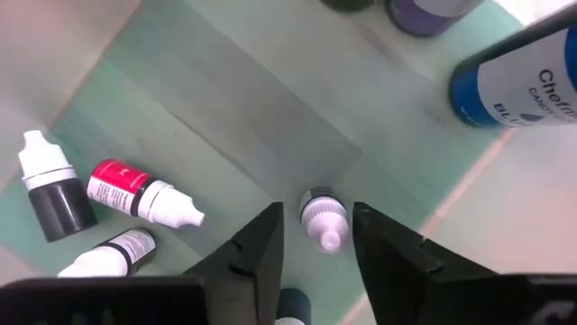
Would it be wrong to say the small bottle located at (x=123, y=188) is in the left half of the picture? No.
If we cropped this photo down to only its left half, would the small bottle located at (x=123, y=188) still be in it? Yes.
